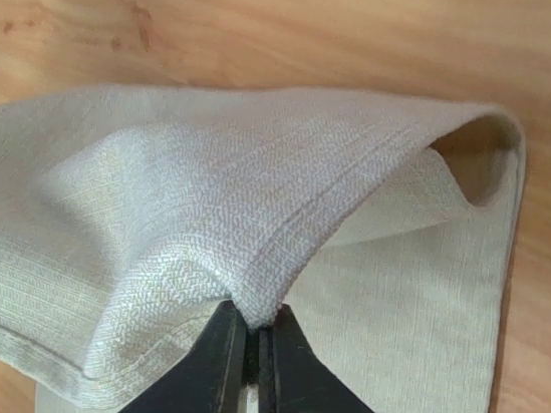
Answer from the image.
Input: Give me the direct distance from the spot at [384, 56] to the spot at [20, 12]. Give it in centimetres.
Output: 23.8 centimetres.
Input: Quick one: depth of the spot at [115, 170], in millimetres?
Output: 216 millimetres.
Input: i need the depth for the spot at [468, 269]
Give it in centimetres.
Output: 24.2 centimetres.
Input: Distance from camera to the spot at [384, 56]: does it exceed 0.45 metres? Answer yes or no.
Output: No.
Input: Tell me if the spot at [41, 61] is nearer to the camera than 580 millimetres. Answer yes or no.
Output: Yes.
